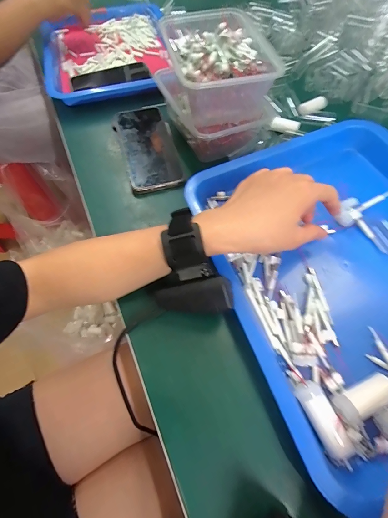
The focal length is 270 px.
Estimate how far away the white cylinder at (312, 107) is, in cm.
44.9
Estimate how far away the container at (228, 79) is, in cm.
36.1
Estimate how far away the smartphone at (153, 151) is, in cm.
40.7
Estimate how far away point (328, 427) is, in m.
0.20
